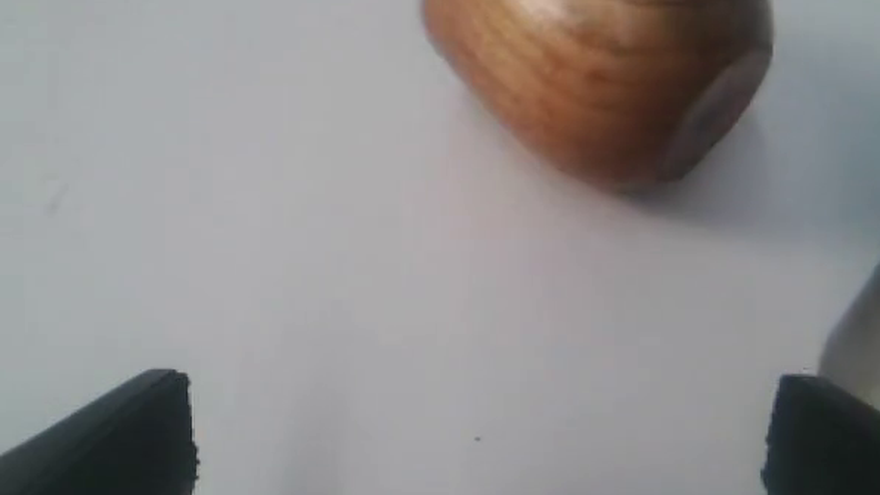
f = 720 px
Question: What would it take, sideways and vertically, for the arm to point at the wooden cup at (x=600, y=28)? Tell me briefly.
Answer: About 27 millimetres right and 55 millimetres up.

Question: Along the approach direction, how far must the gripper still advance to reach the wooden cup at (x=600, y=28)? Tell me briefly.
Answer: 61 millimetres along the approach axis.

